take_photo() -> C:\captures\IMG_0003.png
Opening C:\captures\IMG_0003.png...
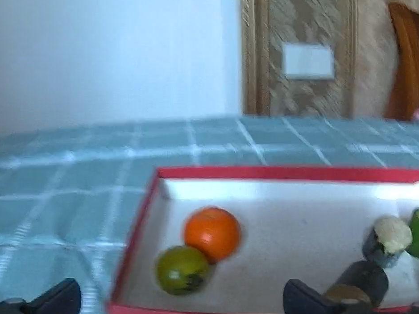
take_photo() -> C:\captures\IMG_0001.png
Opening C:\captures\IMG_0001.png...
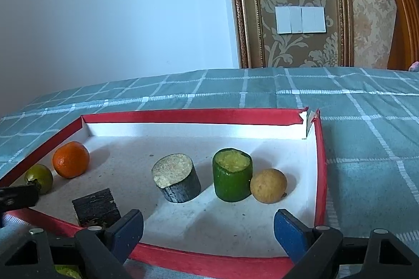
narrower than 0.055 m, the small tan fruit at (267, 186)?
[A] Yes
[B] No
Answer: A
